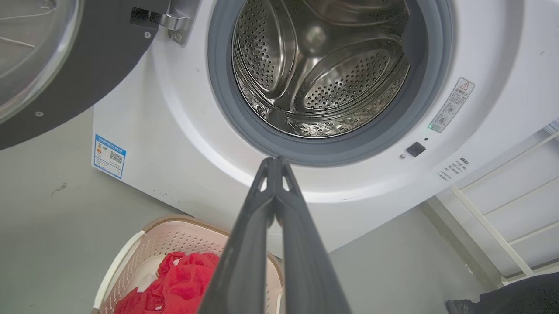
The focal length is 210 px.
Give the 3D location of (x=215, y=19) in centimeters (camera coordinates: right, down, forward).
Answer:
(-8.5, -18.0, 29.0)

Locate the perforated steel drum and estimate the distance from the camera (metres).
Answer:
(332, 74), 0.684 metres

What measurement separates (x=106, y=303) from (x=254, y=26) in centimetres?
70.4

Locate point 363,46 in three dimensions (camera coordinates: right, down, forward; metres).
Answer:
(0.253, -0.308, 0.622)

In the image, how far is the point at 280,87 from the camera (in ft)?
2.389

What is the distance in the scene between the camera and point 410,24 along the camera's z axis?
29.7 centimetres

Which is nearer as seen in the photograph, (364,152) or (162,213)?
(364,152)

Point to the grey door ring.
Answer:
[323,152]

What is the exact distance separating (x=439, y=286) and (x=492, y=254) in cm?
101.2

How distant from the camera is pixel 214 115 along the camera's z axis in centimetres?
38.1

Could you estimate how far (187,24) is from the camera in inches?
11.70

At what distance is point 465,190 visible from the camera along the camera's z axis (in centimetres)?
156.1

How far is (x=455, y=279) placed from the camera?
1.115 m

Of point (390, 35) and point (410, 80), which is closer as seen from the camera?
point (410, 80)

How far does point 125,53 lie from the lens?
0.252 metres

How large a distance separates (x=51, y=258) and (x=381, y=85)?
0.904m

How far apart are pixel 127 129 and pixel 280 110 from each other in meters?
0.476

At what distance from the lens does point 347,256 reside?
2.583 ft
